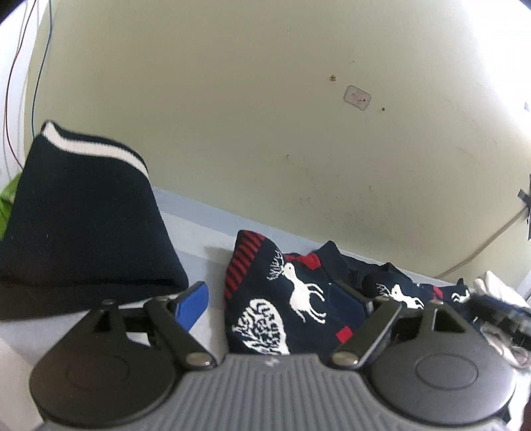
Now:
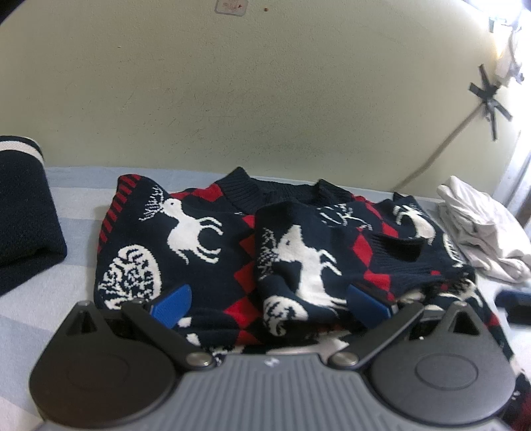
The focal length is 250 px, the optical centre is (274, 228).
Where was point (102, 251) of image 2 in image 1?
[232, 298]
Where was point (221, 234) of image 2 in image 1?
[323, 300]
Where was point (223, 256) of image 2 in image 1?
[327, 319]
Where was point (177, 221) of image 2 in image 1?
[292, 284]
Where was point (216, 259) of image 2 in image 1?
[324, 320]
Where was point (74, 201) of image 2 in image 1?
[181, 233]
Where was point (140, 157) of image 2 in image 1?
[243, 207]
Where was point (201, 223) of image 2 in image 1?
[308, 288]
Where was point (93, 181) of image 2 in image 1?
[197, 218]
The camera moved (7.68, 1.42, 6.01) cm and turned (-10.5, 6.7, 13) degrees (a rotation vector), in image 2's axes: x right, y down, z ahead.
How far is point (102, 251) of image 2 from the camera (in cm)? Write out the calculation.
In image 1: (232, 298)
Lens distortion: too large to triangulate
Depth by eye ~ 15.1 cm
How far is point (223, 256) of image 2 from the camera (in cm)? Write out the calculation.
In image 1: (327, 319)
Lens distortion: too large to triangulate
Depth by eye ~ 18.5 cm
